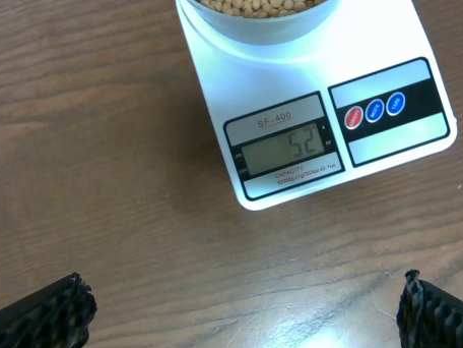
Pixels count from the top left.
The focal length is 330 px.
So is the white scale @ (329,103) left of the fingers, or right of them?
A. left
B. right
B. right
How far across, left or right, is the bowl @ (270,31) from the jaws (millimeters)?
right 13 millimeters
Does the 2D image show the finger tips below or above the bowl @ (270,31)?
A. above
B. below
B. below
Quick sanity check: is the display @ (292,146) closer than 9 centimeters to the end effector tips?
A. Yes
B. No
B. No
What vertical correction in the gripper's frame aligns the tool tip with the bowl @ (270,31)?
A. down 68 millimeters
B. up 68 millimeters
B. up 68 millimeters
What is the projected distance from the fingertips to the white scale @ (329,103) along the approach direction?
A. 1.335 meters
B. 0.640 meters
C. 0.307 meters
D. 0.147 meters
D. 0.147 meters
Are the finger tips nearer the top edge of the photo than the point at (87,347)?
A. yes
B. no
A. yes
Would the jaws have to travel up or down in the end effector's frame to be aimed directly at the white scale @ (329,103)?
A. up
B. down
A. up
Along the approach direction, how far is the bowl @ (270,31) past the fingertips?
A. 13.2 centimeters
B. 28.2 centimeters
A. 13.2 centimeters
